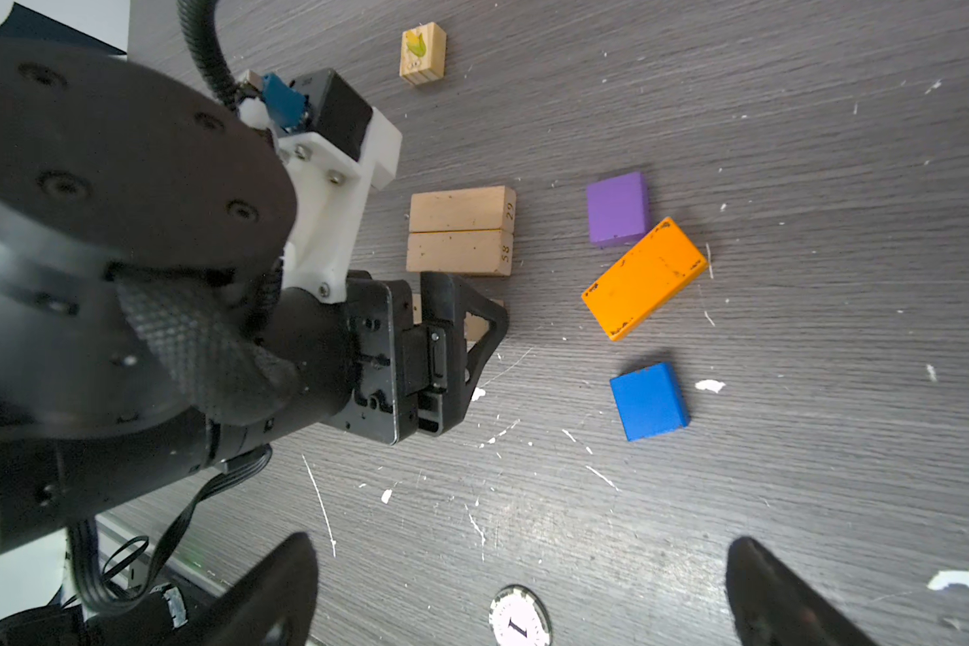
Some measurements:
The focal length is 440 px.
[request] Would sliding the small picture block at (424, 53) a little rightward in the image bring it nearer to the purple cube at (618, 207)?
[reply] Yes
[request] If your eyes travel down the frame, which of the orange brick at (646, 278) or the small picture block at (424, 53) is the final one they meet?
[reply] The orange brick
[request] Would a gripper moving from the small picture block at (424, 53) to the orange brick at (646, 278) need to go rightward in the frame?
[reply] Yes
[request] Sweeping sideways from the photo's centre, which direction gets you to the blue cube at (649, 400) before you hit the edge, left or right?
[reply] Right
